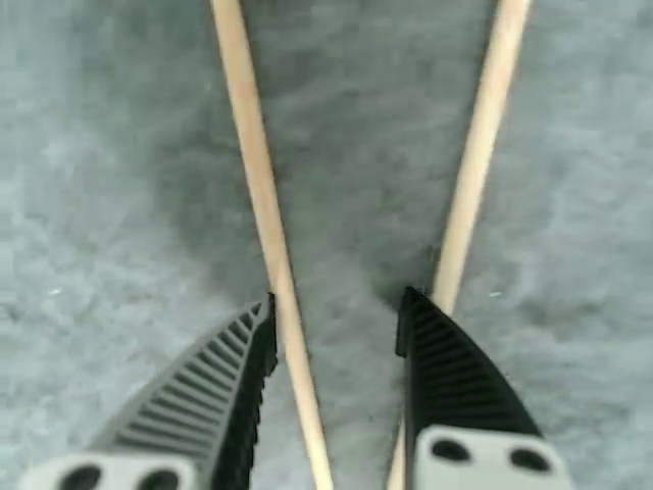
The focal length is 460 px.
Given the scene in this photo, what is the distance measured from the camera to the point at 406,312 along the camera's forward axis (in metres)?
0.112

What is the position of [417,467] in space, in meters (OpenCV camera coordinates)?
(0.014, 0.033, 0.069)

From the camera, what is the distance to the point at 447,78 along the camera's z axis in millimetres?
100

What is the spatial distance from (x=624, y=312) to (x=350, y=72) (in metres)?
0.095

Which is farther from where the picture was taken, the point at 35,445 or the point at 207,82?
the point at 35,445

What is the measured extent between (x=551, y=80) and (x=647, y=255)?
0.053 metres

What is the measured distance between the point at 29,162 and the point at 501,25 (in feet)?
0.355

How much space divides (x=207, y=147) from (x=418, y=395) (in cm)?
7.0

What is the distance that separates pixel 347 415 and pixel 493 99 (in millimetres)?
94

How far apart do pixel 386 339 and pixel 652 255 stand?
2.78 inches

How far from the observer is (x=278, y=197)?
0.361ft

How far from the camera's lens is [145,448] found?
0.247ft

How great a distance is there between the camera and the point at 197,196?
0.110 m

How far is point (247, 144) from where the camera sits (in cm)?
10.3

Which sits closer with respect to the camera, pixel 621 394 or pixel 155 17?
pixel 155 17

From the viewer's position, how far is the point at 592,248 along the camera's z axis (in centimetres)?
11.6

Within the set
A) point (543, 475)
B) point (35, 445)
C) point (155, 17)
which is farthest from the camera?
point (35, 445)

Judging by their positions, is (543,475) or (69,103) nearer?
(543,475)

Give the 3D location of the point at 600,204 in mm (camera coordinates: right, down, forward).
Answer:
(66, -10, 112)

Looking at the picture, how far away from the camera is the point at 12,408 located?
0.134 m

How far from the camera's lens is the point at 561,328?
125mm

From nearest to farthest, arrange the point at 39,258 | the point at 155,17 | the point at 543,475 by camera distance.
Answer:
1. the point at 543,475
2. the point at 155,17
3. the point at 39,258

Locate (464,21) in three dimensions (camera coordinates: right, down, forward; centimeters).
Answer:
(2.9, -4.6, 9.6)
